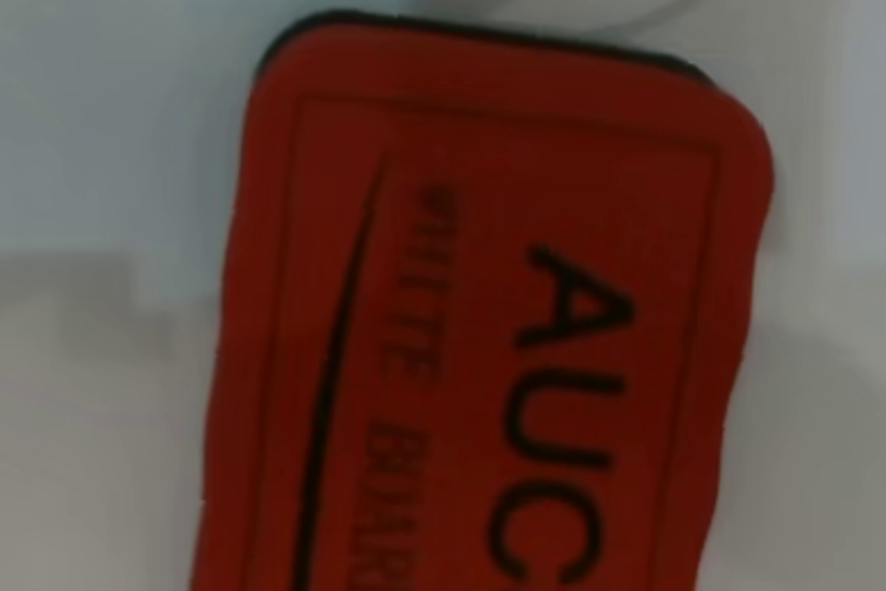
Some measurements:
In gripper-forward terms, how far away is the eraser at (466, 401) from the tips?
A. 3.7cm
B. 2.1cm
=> A
